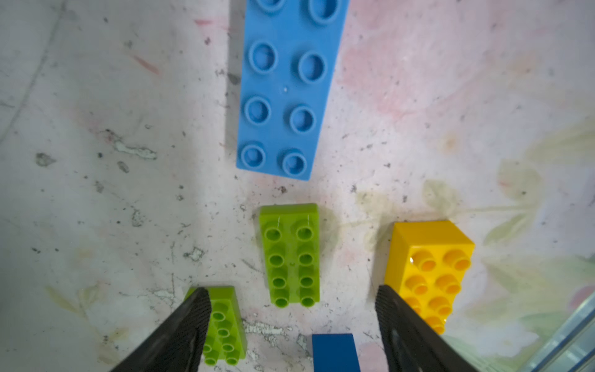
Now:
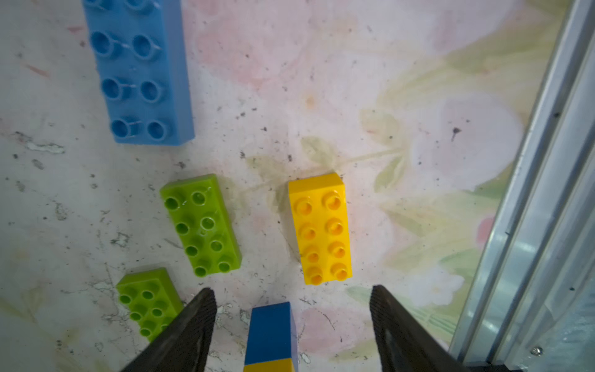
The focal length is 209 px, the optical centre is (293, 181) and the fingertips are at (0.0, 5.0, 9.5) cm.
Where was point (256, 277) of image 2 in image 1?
[326, 307]
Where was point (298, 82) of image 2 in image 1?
[445, 120]
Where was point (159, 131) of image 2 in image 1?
[297, 166]
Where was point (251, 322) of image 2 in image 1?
[311, 347]
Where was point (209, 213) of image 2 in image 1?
[310, 249]
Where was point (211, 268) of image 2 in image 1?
[289, 297]
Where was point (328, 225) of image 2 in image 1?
[441, 283]
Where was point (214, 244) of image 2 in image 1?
[306, 279]
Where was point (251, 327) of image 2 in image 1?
[314, 351]
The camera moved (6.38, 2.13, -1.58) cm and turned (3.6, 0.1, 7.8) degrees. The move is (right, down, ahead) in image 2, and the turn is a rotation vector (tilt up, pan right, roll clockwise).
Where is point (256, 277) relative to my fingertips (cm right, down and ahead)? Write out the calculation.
In image 1: (326, 307)
Lens distortion: small
With the camera's turn undone = (326, 307) rotated by (-3.6, -0.1, -7.8) degrees = (345, 320)
Parallax in x = 345 - 256 = 89 px
Pixels from centre = 345 - 293 = 52 px
Depth = (focal length * move right - pixels from centre * move ahead) / parallax = (209 * 6.38 - 52 * (-1.58)) / 89 = (1333.42 - (-82.16)) / 89 = 1415.58 / 89 = 15.9 cm
Right of the camera ≈ -2.8 cm
Down from the camera ≈ 6.8 cm
Offset = (right, down, depth) - fingertips = (-2.8, 6.8, 15.9) - (0.0, 5.0, 9.5) = (-2.8, 1.8, 6.4) cm
Between the fingers? no
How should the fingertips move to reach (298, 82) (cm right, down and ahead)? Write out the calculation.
In image 1: (445, 120)
Lens distortion: small
With the camera's turn undone = (445, 120) rotated by (-3.6, -0.1, -7.8) degrees = (433, 115)
Parallax in x = 433 - 298 = 135 px
Pixels from centre = 433 - 293 = 140 px
Depth = (focal length * move right - pixels from centre * move ahead) / parallax = (209 * 6.38 - 140 * (-1.58)) / 135 = (1333.42 - (-221.2)) / 135 = 1554.62 / 135 = 11.5 cm
Right of the camera ≈ 0.3 cm
Down from the camera ≈ -5.1 cm
Offset = (right, down, depth) - fingertips = (0.3, -5.1, 11.5) - (0.0, 5.0, 9.5) = (0.3, -10.1, 2.0) cm
Between the fingers? no
